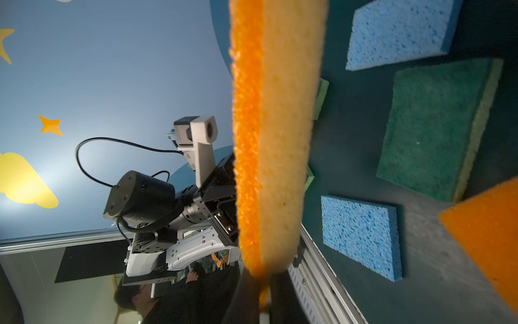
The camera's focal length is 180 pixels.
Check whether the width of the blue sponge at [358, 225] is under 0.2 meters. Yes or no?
Yes

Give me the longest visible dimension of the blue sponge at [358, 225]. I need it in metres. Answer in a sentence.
The longest side of the blue sponge at [358, 225] is approximately 0.113 meters.

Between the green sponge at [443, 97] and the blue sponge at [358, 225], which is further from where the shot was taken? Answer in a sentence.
Of the blue sponge at [358, 225] and the green sponge at [443, 97], the one farther from the camera is the blue sponge.

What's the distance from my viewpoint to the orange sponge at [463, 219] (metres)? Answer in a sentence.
The distance between the lens and the orange sponge at [463, 219] is 0.149 meters.

